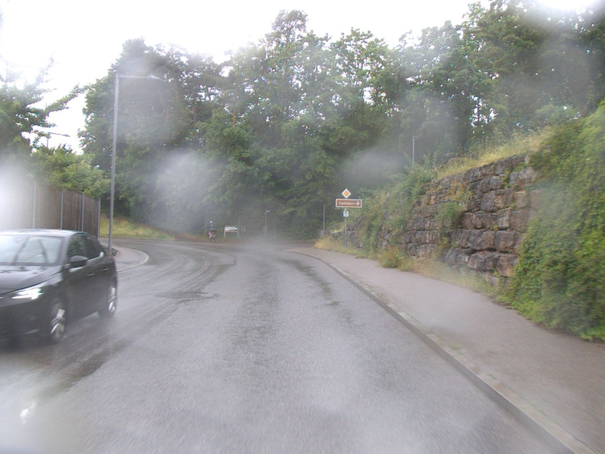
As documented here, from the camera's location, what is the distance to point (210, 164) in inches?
2314

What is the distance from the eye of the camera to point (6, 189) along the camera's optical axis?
1987cm

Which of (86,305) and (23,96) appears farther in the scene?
(23,96)

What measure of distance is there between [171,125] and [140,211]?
33.0 feet

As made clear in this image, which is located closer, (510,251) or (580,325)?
(580,325)

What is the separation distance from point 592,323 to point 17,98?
22.0 m

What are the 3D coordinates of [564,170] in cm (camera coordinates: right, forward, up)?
(460, 1121, 94)

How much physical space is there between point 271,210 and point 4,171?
35338mm

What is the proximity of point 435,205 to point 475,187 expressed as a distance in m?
4.46

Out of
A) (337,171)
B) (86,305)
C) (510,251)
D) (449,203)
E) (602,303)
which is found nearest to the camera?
(602,303)

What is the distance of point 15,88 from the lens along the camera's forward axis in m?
25.5

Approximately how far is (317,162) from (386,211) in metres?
24.3

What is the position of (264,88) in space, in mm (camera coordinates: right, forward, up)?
(-3426, 57733, 11831)

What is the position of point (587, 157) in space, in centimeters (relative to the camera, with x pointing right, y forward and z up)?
(477, 1067, 111)

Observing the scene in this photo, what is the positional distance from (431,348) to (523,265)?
461 cm

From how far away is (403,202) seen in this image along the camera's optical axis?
27.2 m

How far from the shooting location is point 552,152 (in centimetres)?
1232

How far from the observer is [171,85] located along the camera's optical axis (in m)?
67.4

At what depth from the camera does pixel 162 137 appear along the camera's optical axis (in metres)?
68.8

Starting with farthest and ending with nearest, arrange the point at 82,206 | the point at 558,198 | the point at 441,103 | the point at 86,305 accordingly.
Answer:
the point at 441,103
the point at 82,206
the point at 558,198
the point at 86,305

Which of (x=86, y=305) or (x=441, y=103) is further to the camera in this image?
(x=441, y=103)

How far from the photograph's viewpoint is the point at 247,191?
57.1 m

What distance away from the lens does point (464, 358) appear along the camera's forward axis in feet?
23.7
